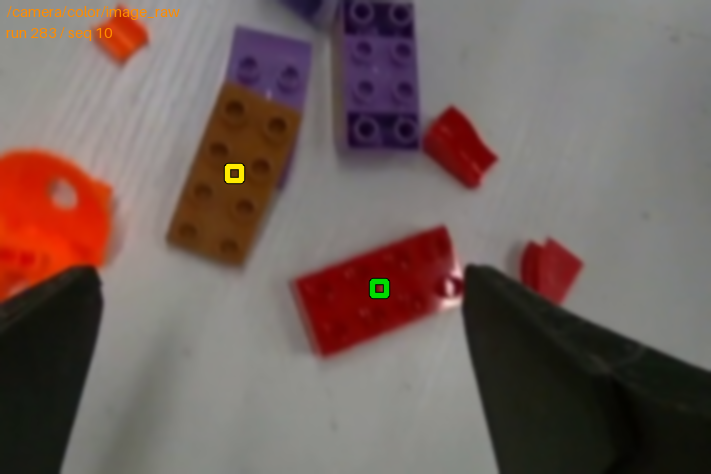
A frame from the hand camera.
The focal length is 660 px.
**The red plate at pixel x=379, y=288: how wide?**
3.0cm

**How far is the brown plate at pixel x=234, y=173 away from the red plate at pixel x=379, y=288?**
6.9cm

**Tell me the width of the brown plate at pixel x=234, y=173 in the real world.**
3.0cm

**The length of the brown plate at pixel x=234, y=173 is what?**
6.2cm

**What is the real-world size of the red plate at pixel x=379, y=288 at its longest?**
6.5cm

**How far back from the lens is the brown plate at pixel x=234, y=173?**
23.9cm

